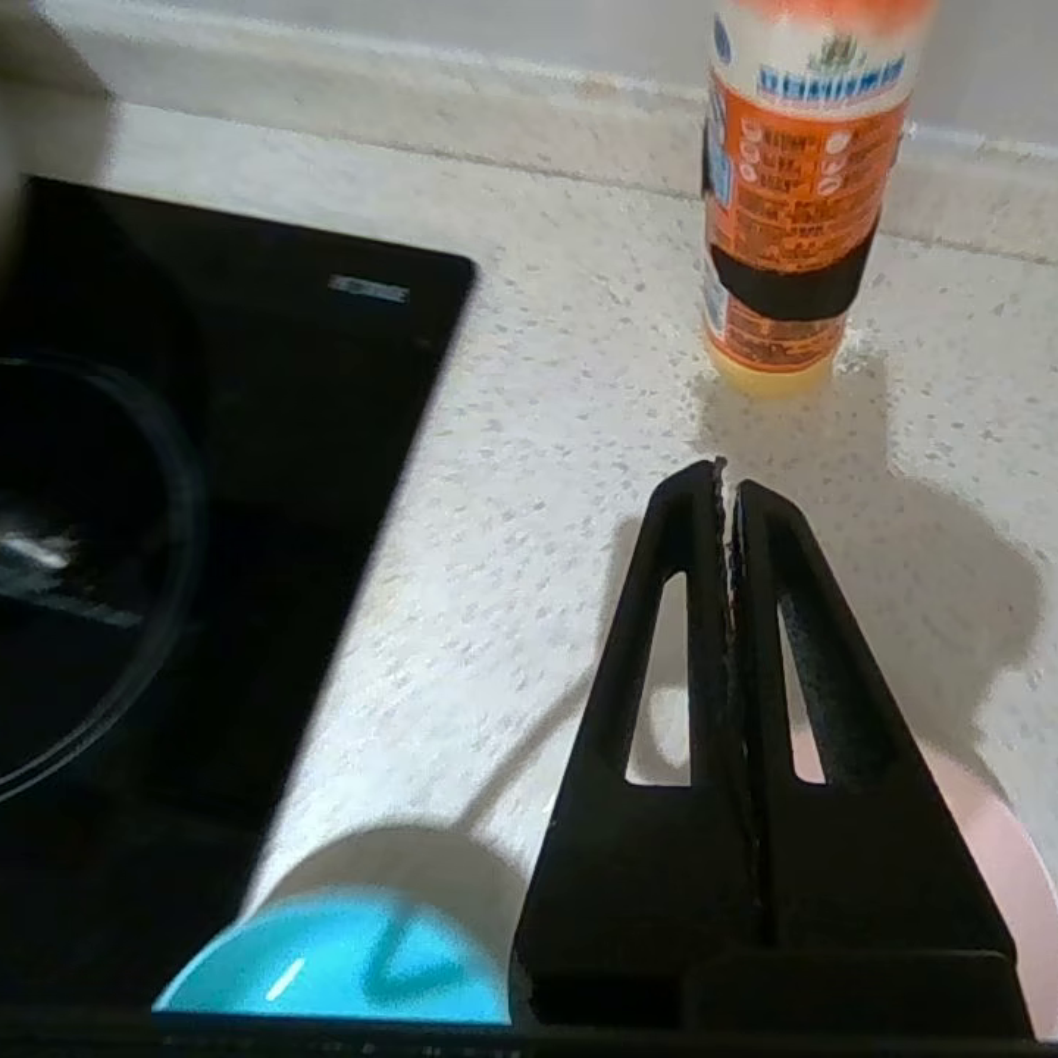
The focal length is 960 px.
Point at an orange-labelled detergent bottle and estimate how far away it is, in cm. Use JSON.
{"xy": [814, 56], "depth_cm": 23.4}
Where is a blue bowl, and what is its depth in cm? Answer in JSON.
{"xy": [344, 952], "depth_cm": 29.6}
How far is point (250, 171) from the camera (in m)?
0.436
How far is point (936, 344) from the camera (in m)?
0.387
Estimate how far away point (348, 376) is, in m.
0.388
